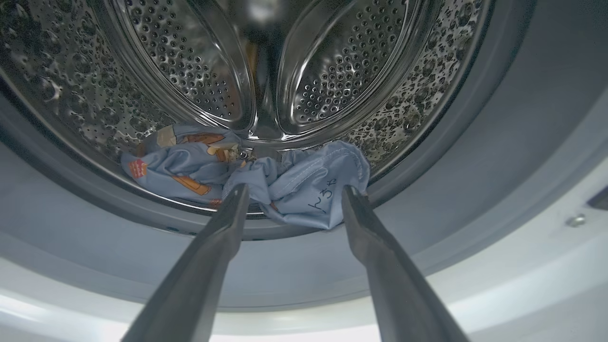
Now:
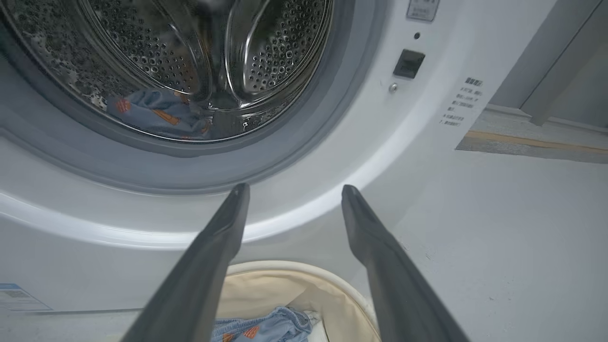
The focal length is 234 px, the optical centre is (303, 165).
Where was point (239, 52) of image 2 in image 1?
[290, 80]
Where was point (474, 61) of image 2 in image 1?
out of view
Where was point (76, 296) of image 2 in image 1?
out of view
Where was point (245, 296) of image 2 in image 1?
out of view
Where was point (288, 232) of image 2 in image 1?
out of view
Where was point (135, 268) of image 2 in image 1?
out of view
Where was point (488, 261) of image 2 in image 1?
out of view
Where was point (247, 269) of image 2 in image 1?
out of view
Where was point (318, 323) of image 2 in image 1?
out of view
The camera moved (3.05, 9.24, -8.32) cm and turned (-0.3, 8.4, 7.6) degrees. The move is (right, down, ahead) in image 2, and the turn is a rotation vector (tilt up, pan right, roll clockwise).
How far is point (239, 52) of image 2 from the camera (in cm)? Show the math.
Match in image 1: (290, 80)
Lens distortion: small
With the camera's turn undone = (290, 80) rotated by (0.3, -8.4, -7.6) degrees = (243, 81)
Parallax in y = 81 - 52 = 29 px
Pixels from centre = 81 - 165 = -84 px
Depth = (focal length × move down - pixels from centre × move ahead) / parallax = (234 × 9.24 - (-84) × (-8.32)) / 29 = (2162.16 - 698.88) / 29 = 1463.28 / 29 = 50.5 cm
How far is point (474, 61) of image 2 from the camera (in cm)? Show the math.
Match in image 1: out of view, so can't triangulate
Depth by eye ≈ 19.1 cm
